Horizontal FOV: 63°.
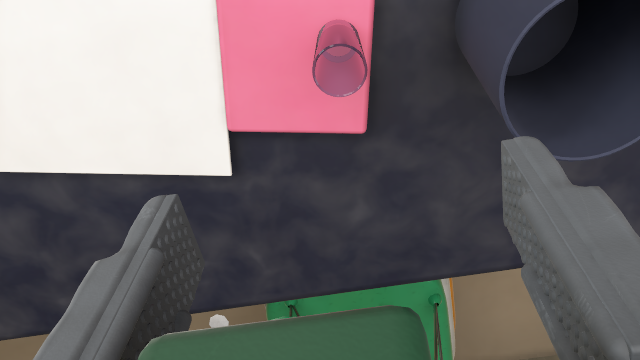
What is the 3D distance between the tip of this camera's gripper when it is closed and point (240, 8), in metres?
0.21

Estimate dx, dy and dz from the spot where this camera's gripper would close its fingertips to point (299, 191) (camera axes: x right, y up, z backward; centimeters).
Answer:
(-2.3, -0.1, -25.3)

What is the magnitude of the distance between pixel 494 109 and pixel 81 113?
29.6cm

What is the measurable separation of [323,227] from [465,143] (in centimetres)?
13.1

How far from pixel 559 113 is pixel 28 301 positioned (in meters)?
0.47

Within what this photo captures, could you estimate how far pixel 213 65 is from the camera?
0.35m

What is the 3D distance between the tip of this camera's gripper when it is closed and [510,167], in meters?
0.05

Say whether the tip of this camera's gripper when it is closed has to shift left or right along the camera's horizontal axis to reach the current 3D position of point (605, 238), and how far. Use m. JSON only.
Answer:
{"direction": "right", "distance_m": 0.050}

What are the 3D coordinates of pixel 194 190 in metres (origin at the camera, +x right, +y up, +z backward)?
(-0.100, -0.008, -0.412)

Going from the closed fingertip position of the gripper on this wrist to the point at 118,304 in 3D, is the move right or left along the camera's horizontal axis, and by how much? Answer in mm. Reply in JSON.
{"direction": "left", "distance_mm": 51}

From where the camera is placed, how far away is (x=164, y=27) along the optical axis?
0.34m

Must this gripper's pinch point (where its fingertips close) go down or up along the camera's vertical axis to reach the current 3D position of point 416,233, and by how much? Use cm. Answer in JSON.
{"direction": "down", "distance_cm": 3.6}

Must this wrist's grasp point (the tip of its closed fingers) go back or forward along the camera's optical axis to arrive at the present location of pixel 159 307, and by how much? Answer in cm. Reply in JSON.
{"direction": "back", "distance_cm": 2.5}

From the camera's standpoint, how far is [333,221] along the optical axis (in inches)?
16.75

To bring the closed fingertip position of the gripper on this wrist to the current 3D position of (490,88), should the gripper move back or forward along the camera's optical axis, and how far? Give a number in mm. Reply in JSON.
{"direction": "forward", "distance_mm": 102}

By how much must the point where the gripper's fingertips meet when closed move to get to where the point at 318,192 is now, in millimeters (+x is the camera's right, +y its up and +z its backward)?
(-8, -2, -254)

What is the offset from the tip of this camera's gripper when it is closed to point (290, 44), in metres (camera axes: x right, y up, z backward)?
(-0.026, 0.096, -0.179)

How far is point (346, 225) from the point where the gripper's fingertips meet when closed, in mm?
271

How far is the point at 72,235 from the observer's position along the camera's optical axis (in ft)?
1.43

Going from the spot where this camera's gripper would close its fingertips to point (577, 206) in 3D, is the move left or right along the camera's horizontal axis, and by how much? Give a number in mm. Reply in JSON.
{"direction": "right", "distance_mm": 49}
